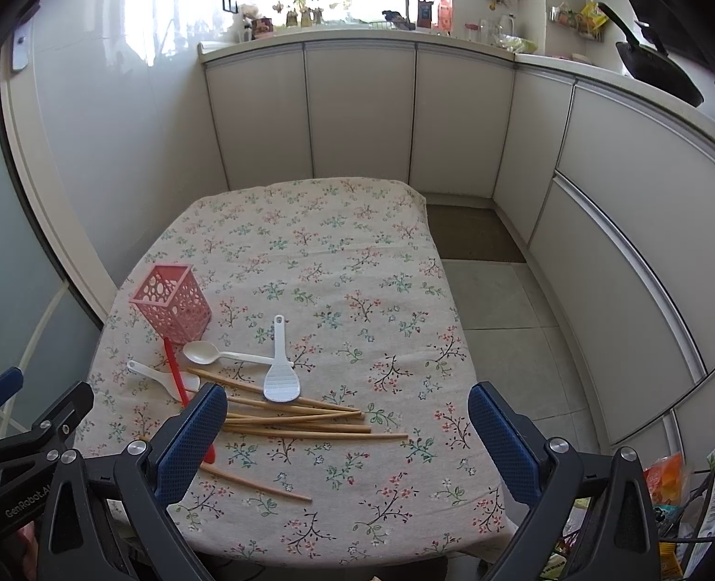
From the look of it, the spot at 457,332 is 0.391 meters from the camera.
Between the spot at 440,254 and the spot at 540,188, the greater distance from the camera belongs to the spot at 440,254.
The camera's distance to the spot at 450,110 is greater than its distance to the spot at 203,374 by 0.584 meters.
Subtracting the depth of the spot at 336,510 from that of the spot at 342,123 gives 0.750 meters.
The vector from the spot at 203,374 to the spot at 540,188 has a length of 1.061 meters.
